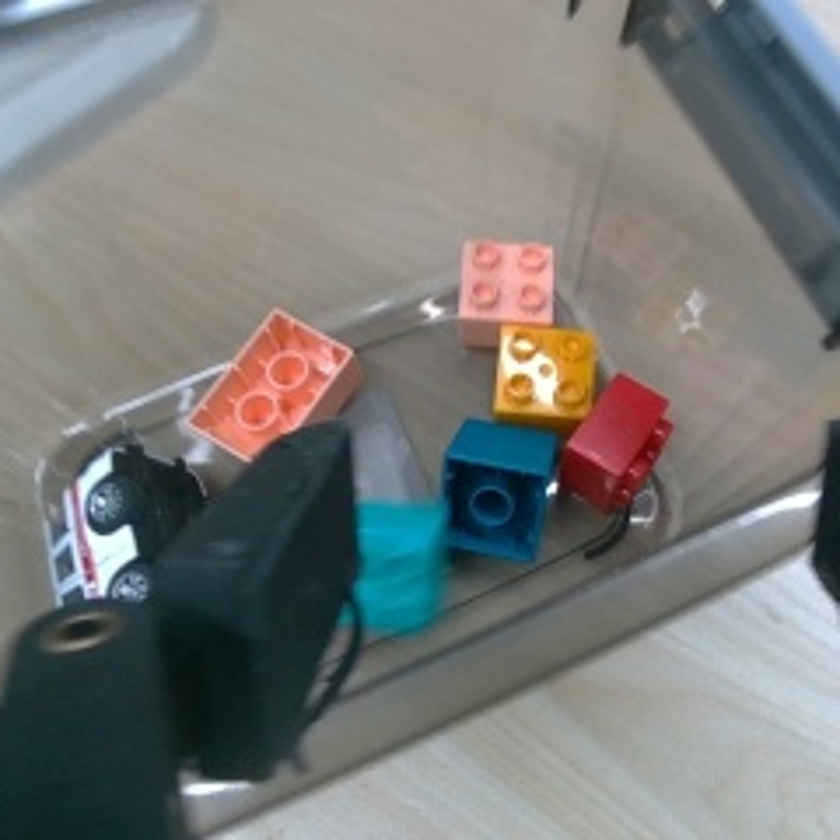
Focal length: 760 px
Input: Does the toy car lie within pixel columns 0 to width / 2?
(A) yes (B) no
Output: A
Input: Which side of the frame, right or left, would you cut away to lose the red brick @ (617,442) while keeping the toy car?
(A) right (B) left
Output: A
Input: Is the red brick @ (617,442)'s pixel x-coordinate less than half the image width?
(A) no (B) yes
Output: A
